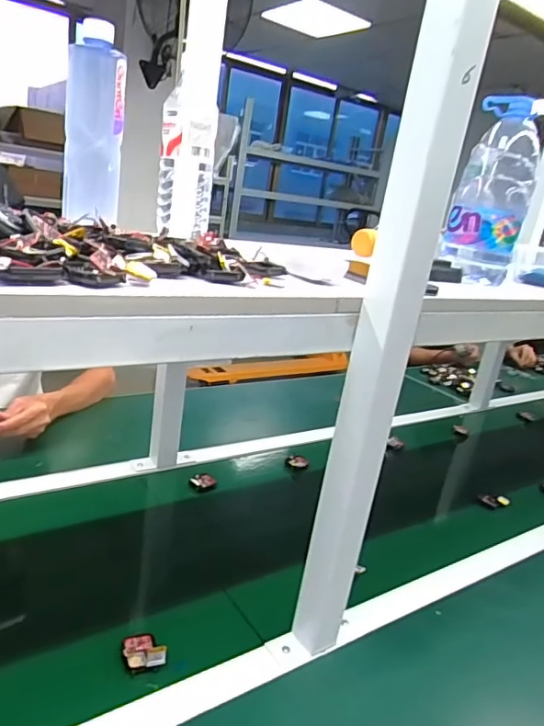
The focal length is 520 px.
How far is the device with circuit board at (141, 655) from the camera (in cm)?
57.4
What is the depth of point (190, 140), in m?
0.612
